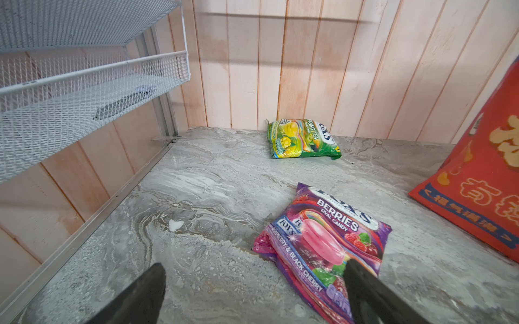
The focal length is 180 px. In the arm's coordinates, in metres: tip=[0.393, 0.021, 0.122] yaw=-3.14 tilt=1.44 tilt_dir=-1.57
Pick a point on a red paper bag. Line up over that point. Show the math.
Red paper bag: pixel (456, 188)
Spot straight below the gripper: below the image
Offset right in the image: about 0.258 m
Offset up in the image: about 0.125 m
Image right, in the arm's axes = (cos(yaw), sin(yaw)) = (cos(-3.14), sin(-3.14)) = (-1.000, -0.002)
Image up, in the arm's axes = (-sin(yaw), cos(yaw)) = (0.002, -1.000)
Move = offset right * image right + offset up * image up = 0.258 * (-1.000, -0.002) + 0.125 * (0.002, -1.000) = (-0.258, -0.126) m
Goal = tip + move = (0.393, 0.021) + (-0.258, -0.126) = (0.135, -0.105) m
Length of the move = sqrt((-0.258)^2 + (-0.126)^2) = 0.287 m
Already lined up (within 0.02 m)? 0.287 >= 0.02, so no
